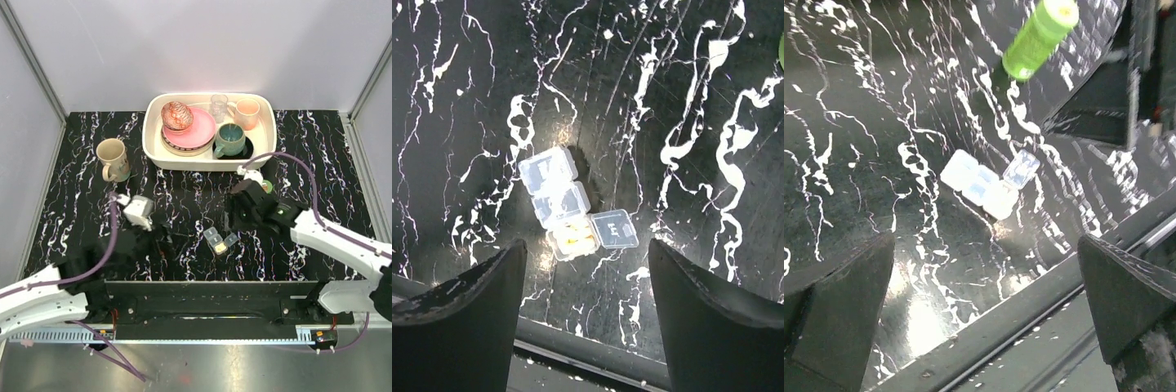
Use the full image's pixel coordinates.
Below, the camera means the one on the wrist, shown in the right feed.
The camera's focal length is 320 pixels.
**Closer to the jaws, the containers near (981, 184) or is it the small green bottle near (1042, 38)?**
the containers

